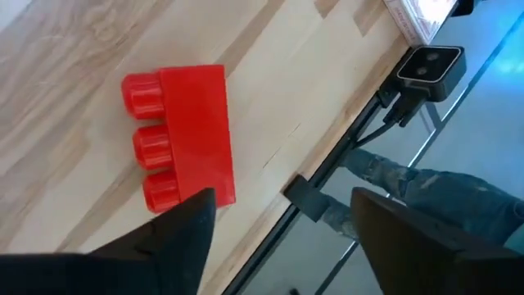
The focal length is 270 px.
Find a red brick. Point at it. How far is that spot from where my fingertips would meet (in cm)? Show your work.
Where the fingertips would meet: pixel (288, 196), depth: about 11.0 cm
Red brick: pixel (189, 132), depth: about 16.1 cm
Forward = object depth - fingertip depth = 16.1 - 11.0 = 5.1 cm
Right of the fingertips: about -5.5 cm
Down from the fingertips: about -3.0 cm
Distance = sqrt(forward^2 + right^2 + down^2) = sqrt(5.1^2 + (-5.5)^2 + (-3.0)^2) = 8.1 cm
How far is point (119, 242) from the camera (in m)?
0.061
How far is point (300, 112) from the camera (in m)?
0.235
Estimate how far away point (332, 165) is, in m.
0.272
